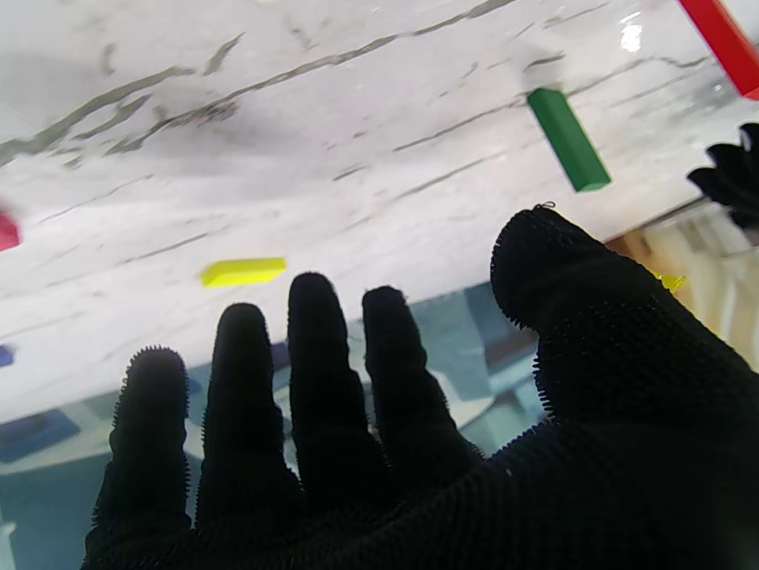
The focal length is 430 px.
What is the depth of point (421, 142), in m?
0.162
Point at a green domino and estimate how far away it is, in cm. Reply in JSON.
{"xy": [588, 175], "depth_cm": 15.5}
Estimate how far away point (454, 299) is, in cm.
94.9
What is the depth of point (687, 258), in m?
1.672
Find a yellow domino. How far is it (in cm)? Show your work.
Location: (240, 271)
Endpoints: (200, 276), (285, 267)
Span in the image = sqrt((285 - 200)^2 + (276 - 267)^2) = 85 px
Actual span ≈ 4.5 cm
Depth = focal length * actual span / span in the image = 430 * 4.5 / 85 = 22.8 cm
